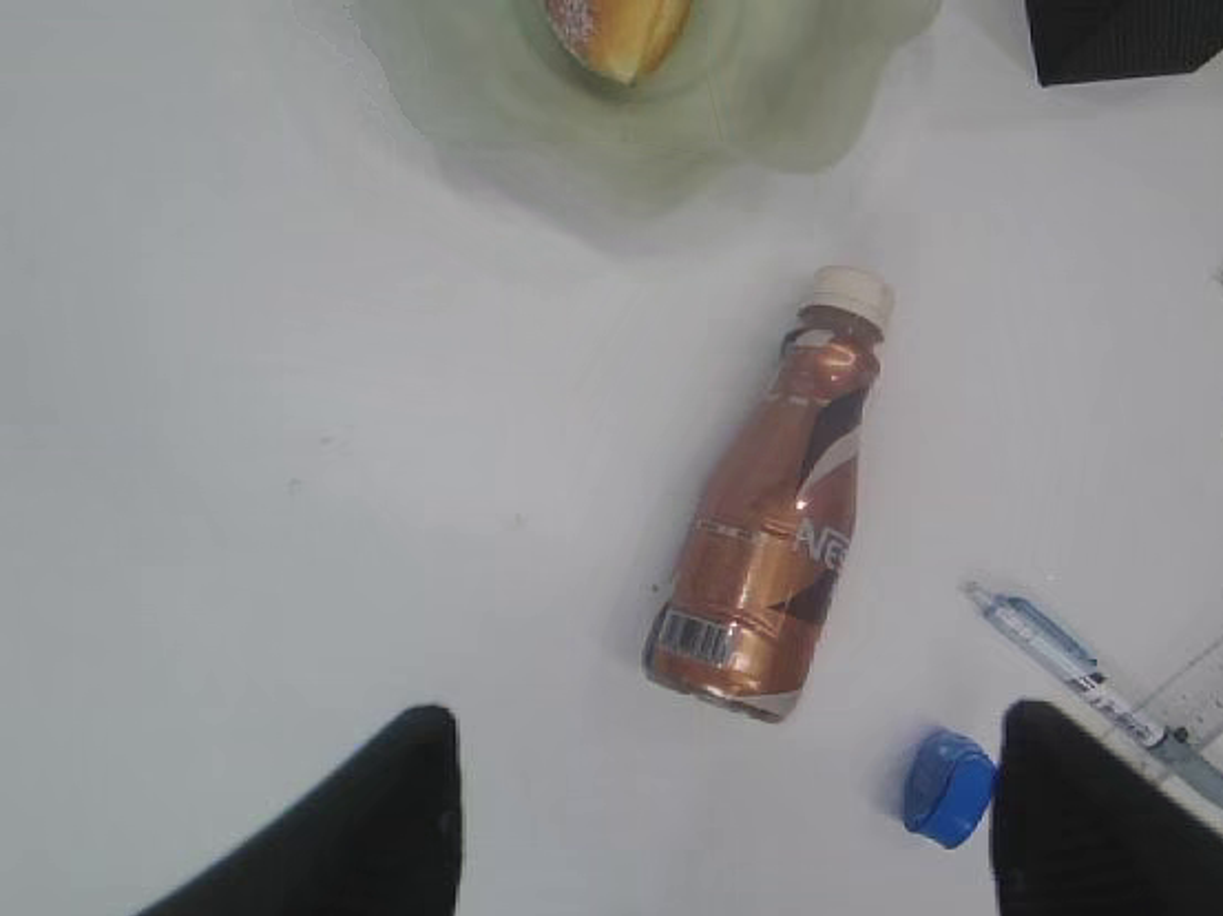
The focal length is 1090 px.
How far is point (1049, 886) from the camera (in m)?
0.103
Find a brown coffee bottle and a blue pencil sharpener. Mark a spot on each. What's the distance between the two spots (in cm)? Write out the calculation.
Brown coffee bottle: at (764, 565), depth ≈ 36.4 cm
Blue pencil sharpener: at (949, 788), depth ≈ 38.8 cm
Offset across the image ≈ 10.5 cm
Depth offset = 38.8 - 36.4 = 2.4 cm
Distance = √(offset across the image² + depth offset²) = √(10.5² + 2.4²) = 10.8 cm
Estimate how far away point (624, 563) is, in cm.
41.3
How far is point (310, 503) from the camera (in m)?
0.400
